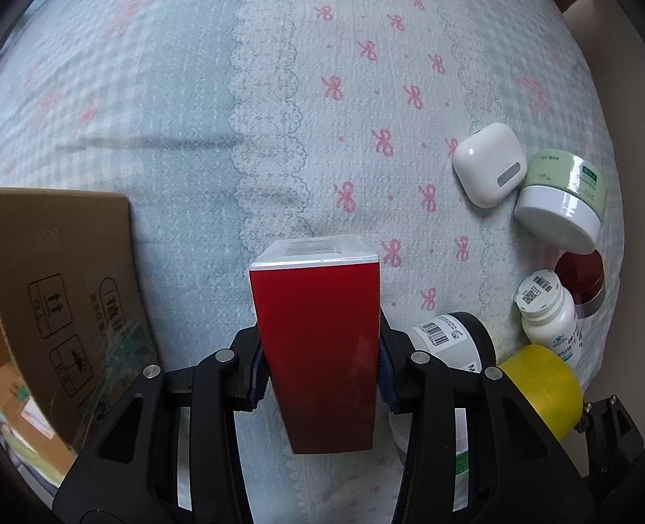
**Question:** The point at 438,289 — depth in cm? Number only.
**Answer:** 13.2

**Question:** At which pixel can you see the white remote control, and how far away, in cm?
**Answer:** no white remote control in view

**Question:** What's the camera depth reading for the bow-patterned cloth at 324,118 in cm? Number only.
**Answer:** 10.9

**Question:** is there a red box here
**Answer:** yep

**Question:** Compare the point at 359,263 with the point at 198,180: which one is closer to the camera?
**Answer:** point at 359,263

